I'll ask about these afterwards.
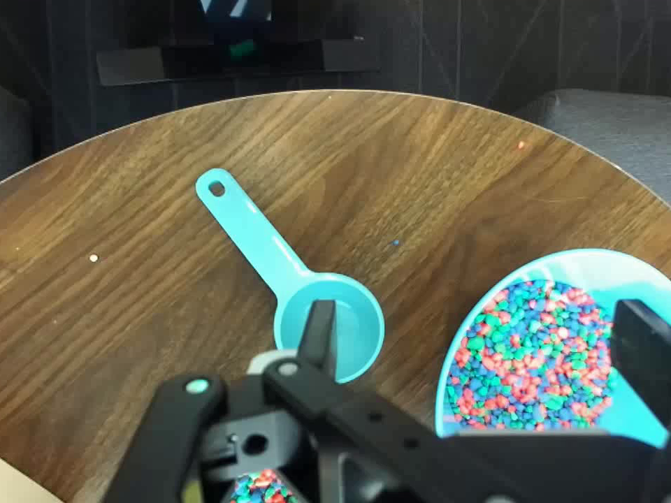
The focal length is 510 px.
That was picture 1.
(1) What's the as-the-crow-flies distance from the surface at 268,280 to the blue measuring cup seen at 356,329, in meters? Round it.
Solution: 0.06 m
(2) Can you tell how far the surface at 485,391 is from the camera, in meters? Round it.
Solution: 0.32 m
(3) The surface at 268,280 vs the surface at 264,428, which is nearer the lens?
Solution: the surface at 264,428
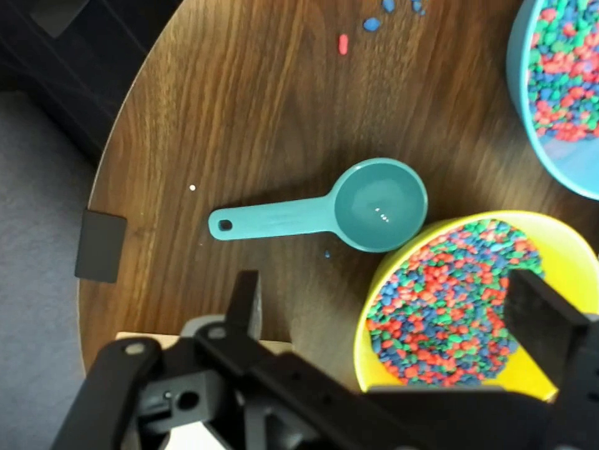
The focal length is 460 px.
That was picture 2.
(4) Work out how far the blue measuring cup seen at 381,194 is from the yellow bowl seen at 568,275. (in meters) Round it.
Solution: 0.14 m
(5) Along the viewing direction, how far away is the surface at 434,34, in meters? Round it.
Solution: 0.29 m
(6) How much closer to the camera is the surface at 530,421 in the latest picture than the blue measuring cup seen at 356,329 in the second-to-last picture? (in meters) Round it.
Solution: 0.23 m
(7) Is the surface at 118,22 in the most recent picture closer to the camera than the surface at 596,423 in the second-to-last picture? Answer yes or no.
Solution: no
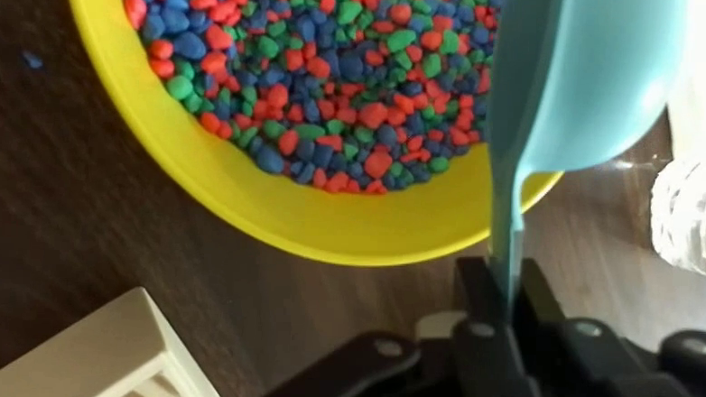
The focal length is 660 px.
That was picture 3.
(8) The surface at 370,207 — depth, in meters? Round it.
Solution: 0.23 m
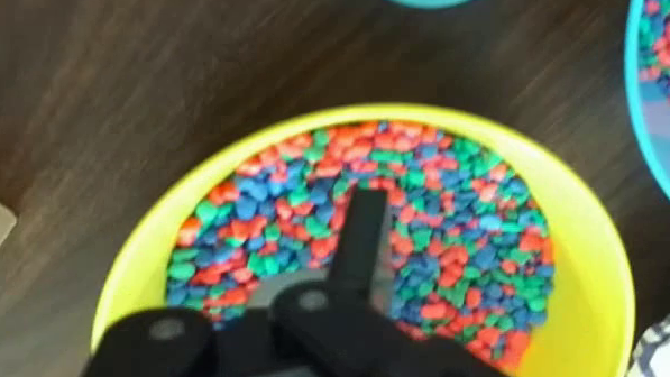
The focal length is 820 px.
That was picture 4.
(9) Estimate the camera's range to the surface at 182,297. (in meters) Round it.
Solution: 0.30 m
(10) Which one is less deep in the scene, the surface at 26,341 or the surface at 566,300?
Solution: the surface at 566,300
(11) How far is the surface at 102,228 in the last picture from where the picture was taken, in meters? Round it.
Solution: 0.33 m
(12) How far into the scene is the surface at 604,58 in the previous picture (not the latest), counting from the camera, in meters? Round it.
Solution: 0.14 m
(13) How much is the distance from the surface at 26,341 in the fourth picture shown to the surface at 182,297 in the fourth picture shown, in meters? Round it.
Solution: 0.08 m
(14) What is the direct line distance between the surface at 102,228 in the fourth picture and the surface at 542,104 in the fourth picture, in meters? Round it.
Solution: 0.17 m
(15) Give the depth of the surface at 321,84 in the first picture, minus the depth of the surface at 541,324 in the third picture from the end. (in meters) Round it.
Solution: 1.13 m
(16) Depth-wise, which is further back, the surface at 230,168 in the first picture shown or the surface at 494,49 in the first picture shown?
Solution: the surface at 494,49 in the first picture shown
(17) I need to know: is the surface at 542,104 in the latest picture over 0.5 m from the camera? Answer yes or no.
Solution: no
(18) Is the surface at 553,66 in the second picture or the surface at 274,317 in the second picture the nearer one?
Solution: the surface at 553,66 in the second picture
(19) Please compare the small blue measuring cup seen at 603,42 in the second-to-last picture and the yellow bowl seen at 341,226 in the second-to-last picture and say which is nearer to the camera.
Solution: the small blue measuring cup
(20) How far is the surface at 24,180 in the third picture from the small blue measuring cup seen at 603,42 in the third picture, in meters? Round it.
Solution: 0.18 m
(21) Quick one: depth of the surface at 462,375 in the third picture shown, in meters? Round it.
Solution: 0.10 m
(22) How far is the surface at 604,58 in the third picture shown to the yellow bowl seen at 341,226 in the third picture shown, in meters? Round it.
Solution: 0.10 m
